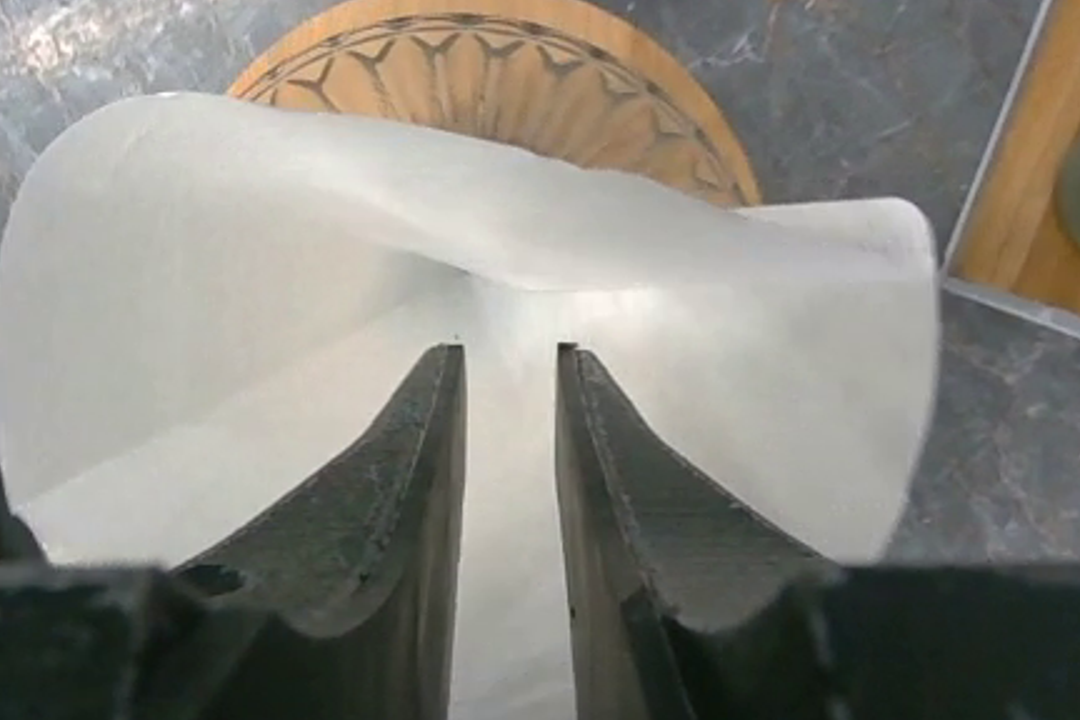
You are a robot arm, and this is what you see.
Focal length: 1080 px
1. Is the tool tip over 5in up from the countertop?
yes
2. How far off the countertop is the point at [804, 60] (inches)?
0.0
